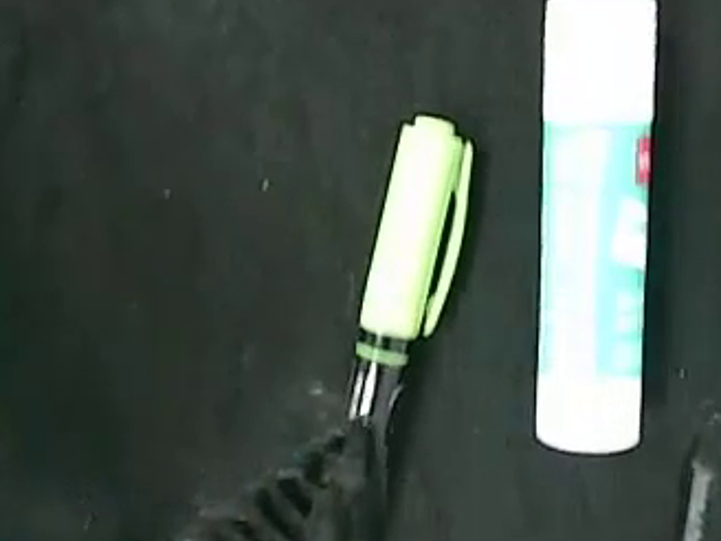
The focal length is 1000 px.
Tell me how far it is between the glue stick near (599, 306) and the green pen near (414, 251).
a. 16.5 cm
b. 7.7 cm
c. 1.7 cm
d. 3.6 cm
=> d
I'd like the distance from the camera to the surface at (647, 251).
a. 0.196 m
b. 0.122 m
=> a
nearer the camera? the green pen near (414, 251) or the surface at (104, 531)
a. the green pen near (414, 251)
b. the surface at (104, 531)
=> a
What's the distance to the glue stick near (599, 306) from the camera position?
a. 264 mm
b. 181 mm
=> b
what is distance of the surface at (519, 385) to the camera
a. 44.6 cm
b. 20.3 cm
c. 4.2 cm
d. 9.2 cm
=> b
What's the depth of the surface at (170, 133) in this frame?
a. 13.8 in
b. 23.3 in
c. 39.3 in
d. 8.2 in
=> d
